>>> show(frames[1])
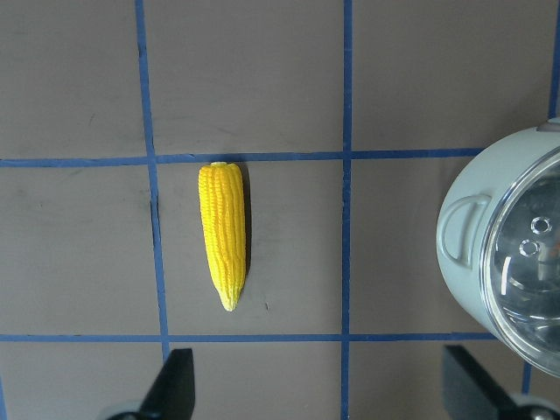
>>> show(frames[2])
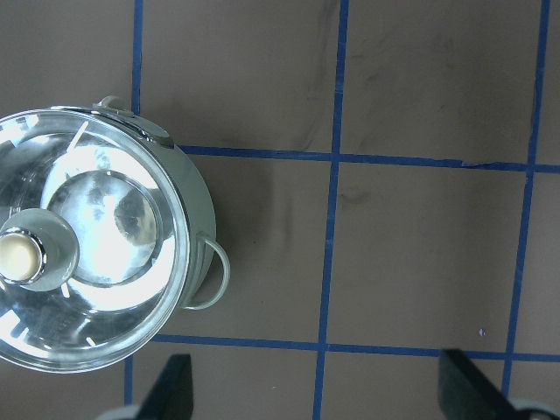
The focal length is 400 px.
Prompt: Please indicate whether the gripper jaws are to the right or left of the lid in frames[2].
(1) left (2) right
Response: 2

